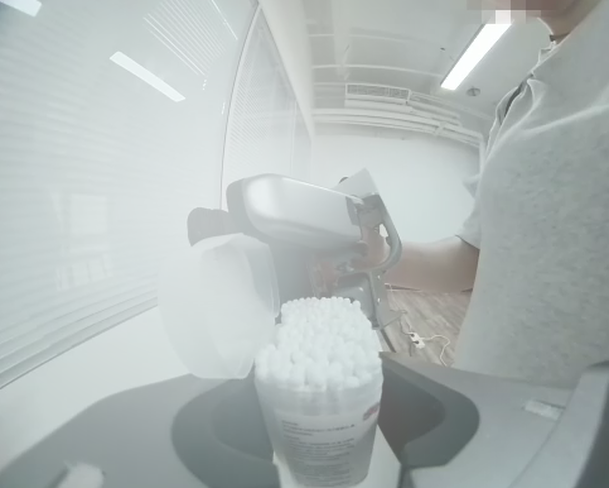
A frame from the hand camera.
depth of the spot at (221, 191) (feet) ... 2.5
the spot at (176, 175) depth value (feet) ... 1.8
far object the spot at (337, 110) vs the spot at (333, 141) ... spot at (333, 141)
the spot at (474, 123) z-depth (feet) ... 7.0
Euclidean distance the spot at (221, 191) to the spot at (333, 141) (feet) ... 8.8
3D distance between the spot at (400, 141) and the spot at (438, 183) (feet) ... 3.1
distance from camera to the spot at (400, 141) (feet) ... 9.0
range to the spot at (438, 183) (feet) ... 8.7
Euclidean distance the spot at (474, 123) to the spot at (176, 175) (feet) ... 13.0
